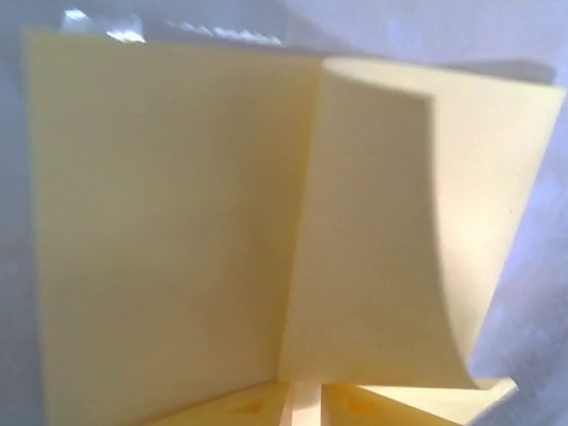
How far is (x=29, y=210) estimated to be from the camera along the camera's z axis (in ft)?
0.179

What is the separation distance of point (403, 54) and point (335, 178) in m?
0.021

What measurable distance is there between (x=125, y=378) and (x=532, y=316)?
11.7 centimetres

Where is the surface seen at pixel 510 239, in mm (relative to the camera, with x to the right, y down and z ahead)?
(51, 6, 110)

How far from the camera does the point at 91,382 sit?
6.5cm

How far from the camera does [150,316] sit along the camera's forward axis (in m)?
0.065

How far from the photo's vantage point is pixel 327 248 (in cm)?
7.8

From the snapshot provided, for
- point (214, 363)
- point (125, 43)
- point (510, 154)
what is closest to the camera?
point (125, 43)

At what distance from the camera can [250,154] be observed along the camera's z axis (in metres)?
0.065

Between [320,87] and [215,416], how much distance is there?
0.050 metres

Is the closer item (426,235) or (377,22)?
(377,22)

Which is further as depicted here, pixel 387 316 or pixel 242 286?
pixel 387 316

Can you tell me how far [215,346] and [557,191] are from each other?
3.59 inches

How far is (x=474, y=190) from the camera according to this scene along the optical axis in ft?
0.308

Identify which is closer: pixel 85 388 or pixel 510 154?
pixel 85 388

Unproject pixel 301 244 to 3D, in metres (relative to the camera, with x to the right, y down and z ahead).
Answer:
(0.003, 0.005, 0.075)

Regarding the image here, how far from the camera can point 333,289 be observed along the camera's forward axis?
0.083m

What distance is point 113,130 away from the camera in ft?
0.179

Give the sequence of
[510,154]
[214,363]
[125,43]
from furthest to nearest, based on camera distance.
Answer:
[510,154], [214,363], [125,43]

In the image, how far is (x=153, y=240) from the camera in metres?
0.061

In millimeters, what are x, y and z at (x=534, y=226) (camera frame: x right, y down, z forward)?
(61, 3, 119)

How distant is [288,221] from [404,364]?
0.050 metres

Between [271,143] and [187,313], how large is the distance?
26mm
